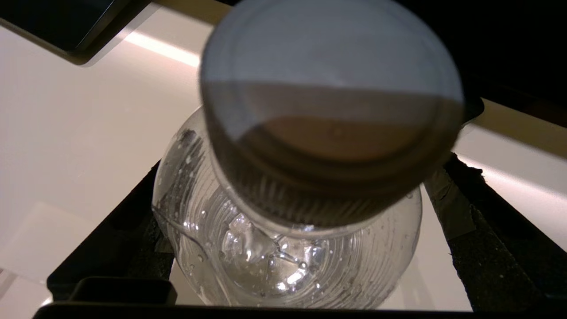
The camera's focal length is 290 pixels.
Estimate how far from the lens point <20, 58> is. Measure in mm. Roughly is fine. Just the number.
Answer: 243
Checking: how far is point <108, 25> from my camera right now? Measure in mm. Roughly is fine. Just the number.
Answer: 246
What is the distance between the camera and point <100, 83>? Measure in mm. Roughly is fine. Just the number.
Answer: 245
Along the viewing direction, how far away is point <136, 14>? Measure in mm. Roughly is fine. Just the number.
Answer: 251
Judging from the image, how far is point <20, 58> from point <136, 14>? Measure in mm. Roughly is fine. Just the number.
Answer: 104
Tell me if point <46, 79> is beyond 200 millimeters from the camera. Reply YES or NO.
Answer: YES
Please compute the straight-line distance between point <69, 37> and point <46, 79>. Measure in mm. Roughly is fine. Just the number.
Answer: 42
